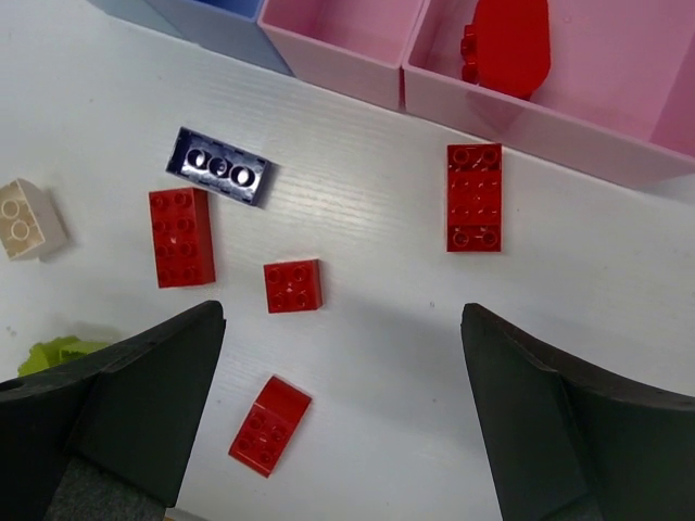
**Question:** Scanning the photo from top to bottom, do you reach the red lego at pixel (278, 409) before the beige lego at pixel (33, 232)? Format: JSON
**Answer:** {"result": "no"}

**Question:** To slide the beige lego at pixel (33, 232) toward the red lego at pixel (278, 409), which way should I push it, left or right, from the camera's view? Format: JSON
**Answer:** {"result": "right"}

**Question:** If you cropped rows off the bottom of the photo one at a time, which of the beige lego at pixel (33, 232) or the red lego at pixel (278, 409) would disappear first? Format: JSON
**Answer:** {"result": "the red lego"}

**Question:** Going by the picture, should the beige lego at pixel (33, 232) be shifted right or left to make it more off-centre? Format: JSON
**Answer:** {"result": "left"}

